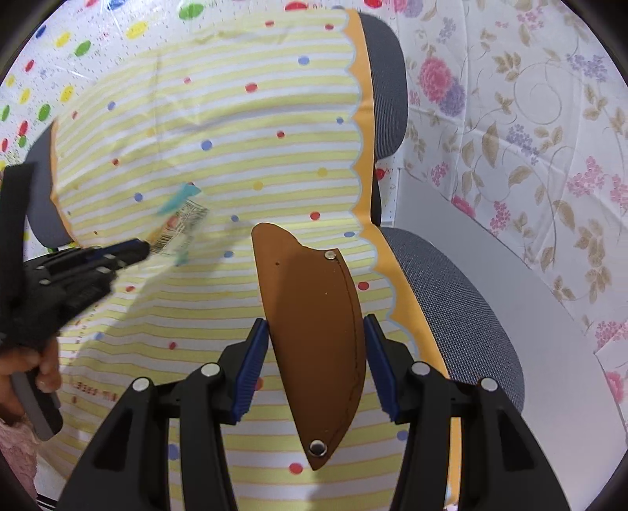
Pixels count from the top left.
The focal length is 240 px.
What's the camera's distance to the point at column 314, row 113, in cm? Approximately 26.8 centimeters.
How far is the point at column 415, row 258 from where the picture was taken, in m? Approximately 0.272 meters.
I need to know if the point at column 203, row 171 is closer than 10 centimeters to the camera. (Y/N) N.
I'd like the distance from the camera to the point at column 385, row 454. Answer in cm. Approximately 12.5 centimeters.
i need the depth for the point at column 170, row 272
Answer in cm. Approximately 29.9 centimeters.
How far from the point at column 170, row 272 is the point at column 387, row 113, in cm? Approximately 37.3 centimeters.
